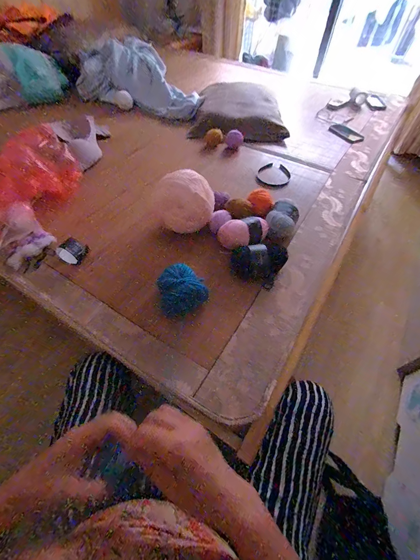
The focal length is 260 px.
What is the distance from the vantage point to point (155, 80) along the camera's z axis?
3.953 feet

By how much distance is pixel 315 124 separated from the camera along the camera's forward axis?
1126 millimetres

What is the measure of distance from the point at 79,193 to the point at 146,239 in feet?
1.12

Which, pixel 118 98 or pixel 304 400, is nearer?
pixel 304 400

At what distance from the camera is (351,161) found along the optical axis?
3.069 feet

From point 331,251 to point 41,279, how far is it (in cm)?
72.2

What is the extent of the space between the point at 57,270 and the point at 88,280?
7.3 cm

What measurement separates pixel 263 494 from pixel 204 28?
2.60m

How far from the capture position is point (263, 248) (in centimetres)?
62.6

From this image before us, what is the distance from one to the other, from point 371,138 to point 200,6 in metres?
1.72

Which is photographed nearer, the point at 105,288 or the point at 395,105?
the point at 105,288

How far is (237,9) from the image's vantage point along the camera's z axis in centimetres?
184.1

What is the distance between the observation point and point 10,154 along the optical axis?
0.62 m

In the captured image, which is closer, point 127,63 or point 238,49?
point 127,63

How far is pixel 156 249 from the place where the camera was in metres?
0.64

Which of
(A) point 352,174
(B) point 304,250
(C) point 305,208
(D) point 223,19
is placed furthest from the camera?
(D) point 223,19

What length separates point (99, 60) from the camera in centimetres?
130.3

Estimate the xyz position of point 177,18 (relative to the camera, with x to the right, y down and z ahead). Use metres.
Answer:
(-0.237, -1.884, 1.855)

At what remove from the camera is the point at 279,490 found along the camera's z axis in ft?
1.33

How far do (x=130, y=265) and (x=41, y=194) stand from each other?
0.35 m

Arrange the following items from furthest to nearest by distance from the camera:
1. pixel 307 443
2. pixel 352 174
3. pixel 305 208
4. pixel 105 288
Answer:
pixel 352 174 > pixel 305 208 > pixel 105 288 > pixel 307 443

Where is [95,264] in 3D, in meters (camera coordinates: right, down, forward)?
(-0.285, -0.039, 0.640)

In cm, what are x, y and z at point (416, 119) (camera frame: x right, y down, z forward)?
(124.5, -97.0, 155.6)
